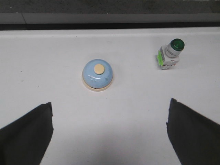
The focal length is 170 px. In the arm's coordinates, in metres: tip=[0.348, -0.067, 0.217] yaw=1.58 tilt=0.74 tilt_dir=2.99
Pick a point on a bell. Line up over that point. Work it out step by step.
Bell: pixel (98, 75)
Going straight down, the gripper lands at: (89, 134)
Gap right in the picture ≈ 0.007 m
Gap up in the picture ≈ 0.097 m
Picture right, in the arm's axes = (cos(yaw), sin(yaw)) = (cos(1.58), sin(1.58)) = (-0.009, 1.000)
Picture up, in the arm's axes = (-sin(yaw), cos(yaw)) = (-1.000, -0.009)
Move = gap right × picture right + gap up × picture up = 0.007 × (-0.009, 1.000) + 0.097 × (-1.000, -0.009) = (-0.097, 0.006) m
Target = tip + move = (0.348, -0.067) + (-0.097, 0.006) = (0.251, -0.061) m
Length of the move = √((-0.097)² + 0.006²) = 0.097 m
Lined up to begin with (within 0.02 m)? 0.097 ≥ 0.02, so no
